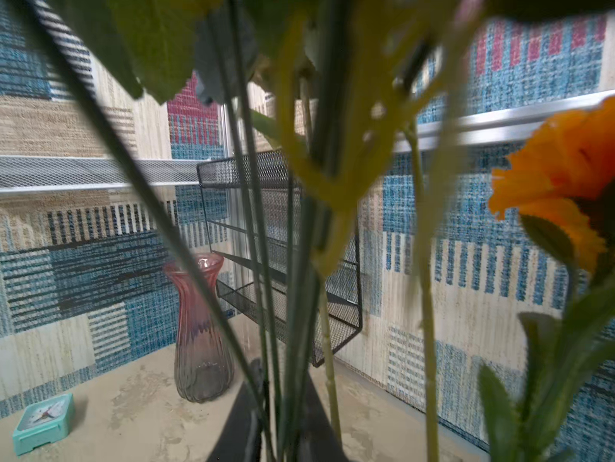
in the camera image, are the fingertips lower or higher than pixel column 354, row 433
Higher

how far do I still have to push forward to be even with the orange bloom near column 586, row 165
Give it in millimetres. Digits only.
30

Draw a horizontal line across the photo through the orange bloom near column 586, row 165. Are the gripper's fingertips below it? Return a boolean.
True

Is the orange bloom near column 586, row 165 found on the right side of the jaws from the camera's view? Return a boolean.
True

